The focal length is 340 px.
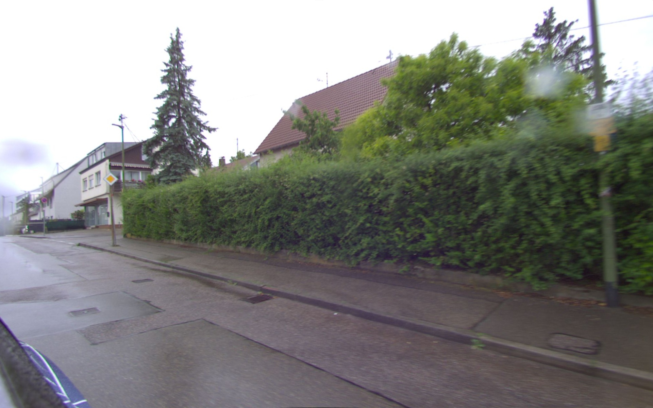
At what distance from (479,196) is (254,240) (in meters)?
6.02

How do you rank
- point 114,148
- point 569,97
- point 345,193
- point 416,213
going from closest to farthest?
point 569,97, point 416,213, point 345,193, point 114,148

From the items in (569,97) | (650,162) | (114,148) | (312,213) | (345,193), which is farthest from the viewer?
(114,148)

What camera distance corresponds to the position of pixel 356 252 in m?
7.39

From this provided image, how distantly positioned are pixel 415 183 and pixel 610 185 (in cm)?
271

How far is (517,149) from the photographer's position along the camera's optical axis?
16.7ft

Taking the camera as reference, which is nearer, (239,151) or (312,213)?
(312,213)

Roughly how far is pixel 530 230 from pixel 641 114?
1936 millimetres

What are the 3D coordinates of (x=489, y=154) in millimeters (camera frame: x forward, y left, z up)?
(5335, -2641, 743)

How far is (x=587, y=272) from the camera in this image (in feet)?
15.3

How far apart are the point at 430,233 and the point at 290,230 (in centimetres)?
429

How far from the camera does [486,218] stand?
558cm

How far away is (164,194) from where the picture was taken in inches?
555

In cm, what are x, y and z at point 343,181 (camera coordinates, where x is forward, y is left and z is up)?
(739, -48, 46)

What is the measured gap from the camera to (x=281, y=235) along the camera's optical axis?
910cm

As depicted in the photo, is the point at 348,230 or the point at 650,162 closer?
the point at 650,162

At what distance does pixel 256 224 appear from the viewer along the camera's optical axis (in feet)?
31.5

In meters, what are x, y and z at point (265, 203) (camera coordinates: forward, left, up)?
(9.18, 1.50, -0.01)

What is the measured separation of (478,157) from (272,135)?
806 inches

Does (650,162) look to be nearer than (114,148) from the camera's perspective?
Yes

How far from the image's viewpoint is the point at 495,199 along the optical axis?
5.30 meters

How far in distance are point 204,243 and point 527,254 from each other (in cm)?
1017

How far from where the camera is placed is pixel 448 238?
6048 millimetres
